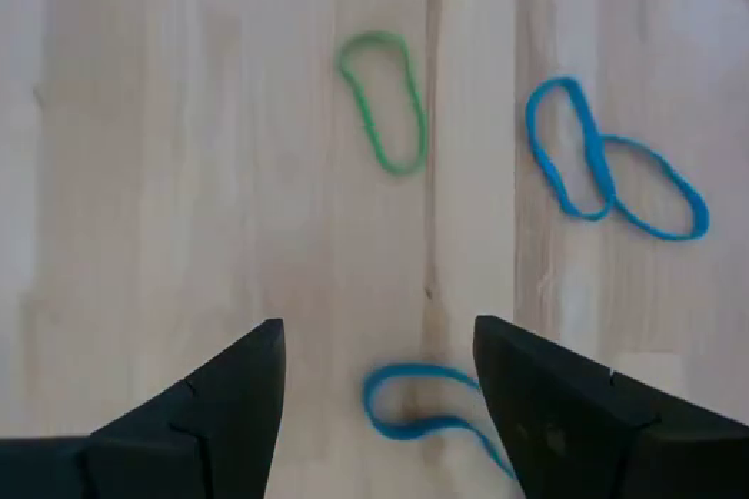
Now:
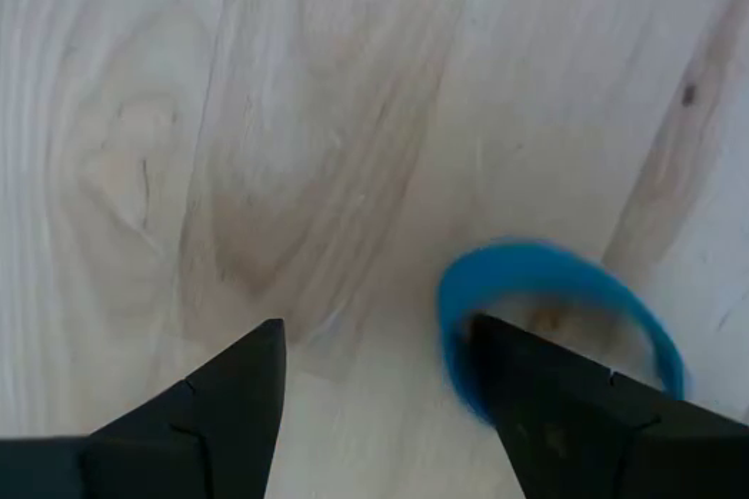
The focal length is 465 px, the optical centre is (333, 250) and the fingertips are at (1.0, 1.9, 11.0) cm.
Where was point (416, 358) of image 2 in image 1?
[361, 435]
